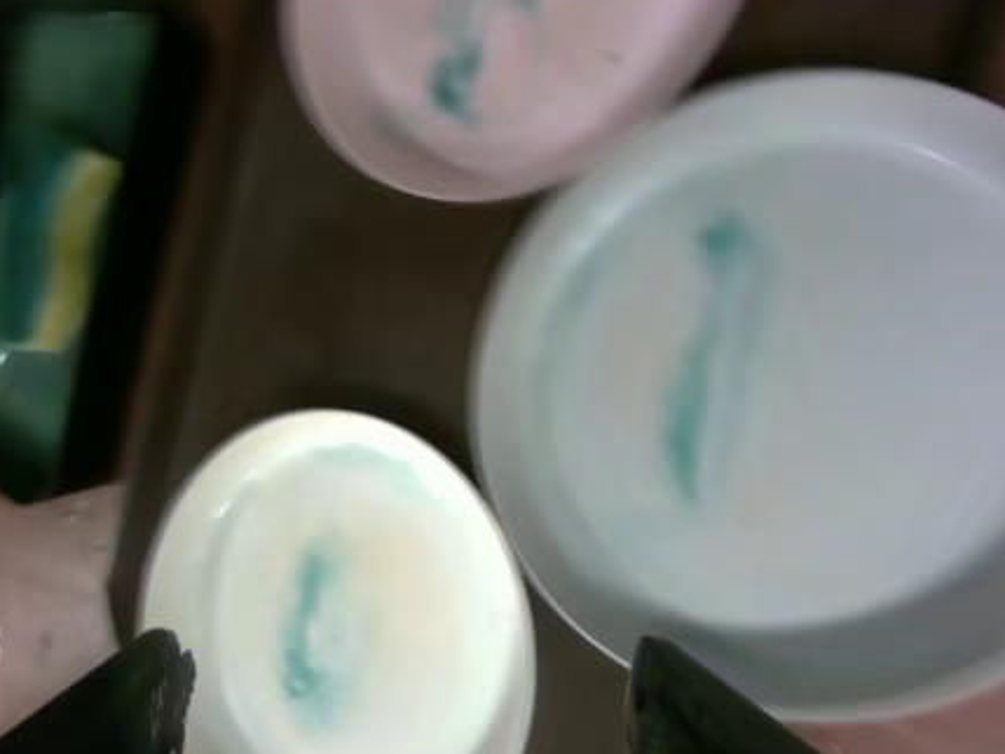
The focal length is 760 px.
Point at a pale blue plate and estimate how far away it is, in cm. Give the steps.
Pixel: (830, 375)
Endpoints: (812, 71), (812, 722)
Span in pixels = 722 - 71 = 651 px
True span ≈ 19.4 cm
Depth = focal length · true span / span in pixels = 760 · 19.4 / 651 = 22.6 cm
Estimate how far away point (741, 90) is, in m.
0.234
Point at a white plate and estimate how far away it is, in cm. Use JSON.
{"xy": [336, 607], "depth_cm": 32.9}
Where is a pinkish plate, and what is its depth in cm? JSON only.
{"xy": [502, 69], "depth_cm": 30.0}
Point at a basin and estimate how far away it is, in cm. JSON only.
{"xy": [87, 73], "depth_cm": 43.9}
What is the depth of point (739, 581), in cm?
25.3
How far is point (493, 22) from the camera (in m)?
0.301
